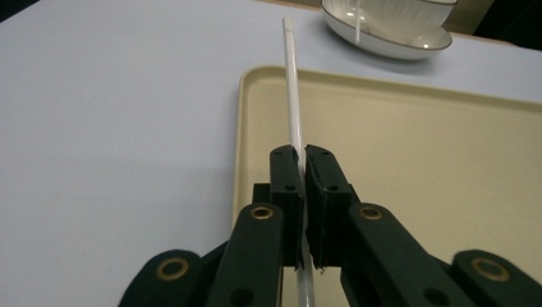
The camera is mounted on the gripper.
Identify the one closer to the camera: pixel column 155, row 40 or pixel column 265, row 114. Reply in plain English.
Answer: From the camera's viewpoint, the closer of pixel column 155, row 40 and pixel column 265, row 114 is pixel column 265, row 114.
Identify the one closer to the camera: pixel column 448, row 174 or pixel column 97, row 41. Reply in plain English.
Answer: From the camera's viewpoint, the closer of pixel column 448, row 174 and pixel column 97, row 41 is pixel column 448, row 174.
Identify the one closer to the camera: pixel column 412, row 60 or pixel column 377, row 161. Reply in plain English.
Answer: From the camera's viewpoint, the closer of pixel column 412, row 60 and pixel column 377, row 161 is pixel column 377, row 161.
